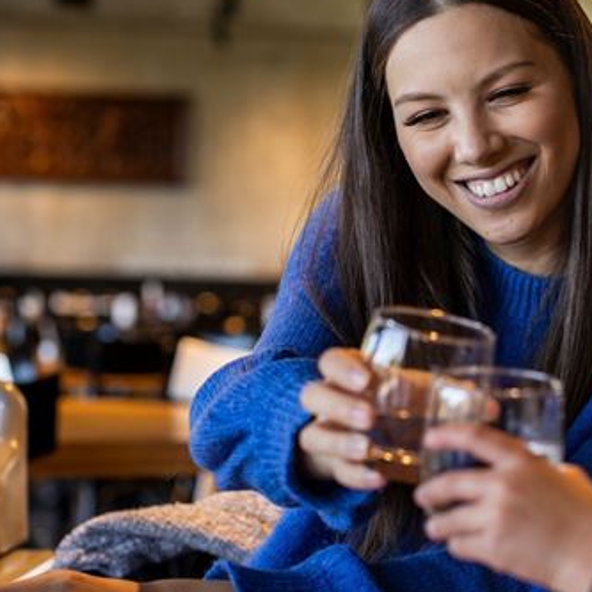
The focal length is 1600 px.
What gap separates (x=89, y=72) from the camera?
1607cm

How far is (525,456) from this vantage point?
3.23ft

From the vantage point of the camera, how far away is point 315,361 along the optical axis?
5.13 feet

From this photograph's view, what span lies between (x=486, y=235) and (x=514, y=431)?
0.67 meters

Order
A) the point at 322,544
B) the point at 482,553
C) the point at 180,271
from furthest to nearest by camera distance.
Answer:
the point at 180,271, the point at 322,544, the point at 482,553

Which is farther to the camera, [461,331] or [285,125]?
[285,125]

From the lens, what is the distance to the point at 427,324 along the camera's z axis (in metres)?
1.16

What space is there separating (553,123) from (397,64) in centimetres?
17

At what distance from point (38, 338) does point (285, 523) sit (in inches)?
247

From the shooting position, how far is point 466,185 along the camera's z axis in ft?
5.36

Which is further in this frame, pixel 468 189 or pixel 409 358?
pixel 468 189

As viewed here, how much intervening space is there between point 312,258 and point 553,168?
29 cm

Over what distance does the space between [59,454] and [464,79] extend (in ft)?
5.96

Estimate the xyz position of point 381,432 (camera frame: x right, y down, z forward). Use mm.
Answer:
(62, 99, 1160)

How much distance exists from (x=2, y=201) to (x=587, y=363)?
1493cm

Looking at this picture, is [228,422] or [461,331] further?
[228,422]

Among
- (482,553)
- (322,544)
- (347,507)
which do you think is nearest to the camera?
(482,553)

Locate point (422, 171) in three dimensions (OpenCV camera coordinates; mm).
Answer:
(127, -126, 1639)

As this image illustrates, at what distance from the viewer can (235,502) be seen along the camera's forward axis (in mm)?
1865

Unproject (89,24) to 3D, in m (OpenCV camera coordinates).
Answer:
(-2.03, -2.67, 15.79)

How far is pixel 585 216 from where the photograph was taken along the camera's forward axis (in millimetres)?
1658

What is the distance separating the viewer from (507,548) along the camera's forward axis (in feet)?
3.20

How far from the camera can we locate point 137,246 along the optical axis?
1621 centimetres
